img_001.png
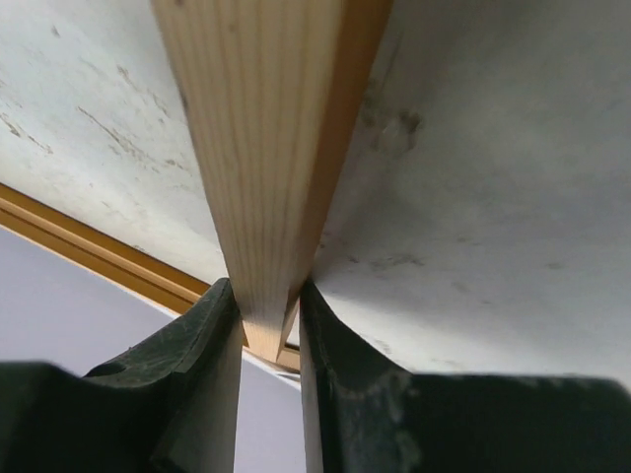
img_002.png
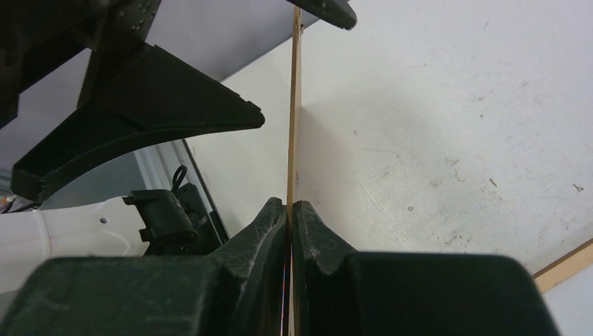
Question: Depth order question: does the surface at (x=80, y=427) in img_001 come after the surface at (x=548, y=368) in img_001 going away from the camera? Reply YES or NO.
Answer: NO

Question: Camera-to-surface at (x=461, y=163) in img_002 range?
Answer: The surface at (x=461, y=163) in img_002 has a depth from the camera of 41 cm.

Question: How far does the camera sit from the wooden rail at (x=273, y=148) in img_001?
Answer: The wooden rail at (x=273, y=148) in img_001 sits 6 cm from the camera.

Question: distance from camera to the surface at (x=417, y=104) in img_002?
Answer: The camera sees the surface at (x=417, y=104) in img_002 at a depth of 45 cm.

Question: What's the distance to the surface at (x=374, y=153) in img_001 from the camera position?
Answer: Relative to the camera, the surface at (x=374, y=153) in img_001 sits at a depth of 7 cm.

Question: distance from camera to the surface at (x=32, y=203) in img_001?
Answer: The depth of the surface at (x=32, y=203) in img_001 is 25 cm.

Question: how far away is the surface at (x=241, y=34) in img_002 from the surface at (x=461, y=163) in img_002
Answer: A straight line from the surface at (x=461, y=163) in img_002 to the surface at (x=241, y=34) in img_002 would be 42 cm long.

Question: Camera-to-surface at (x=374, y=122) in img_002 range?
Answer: The estimated depth of the surface at (x=374, y=122) in img_002 from the camera is 46 cm.

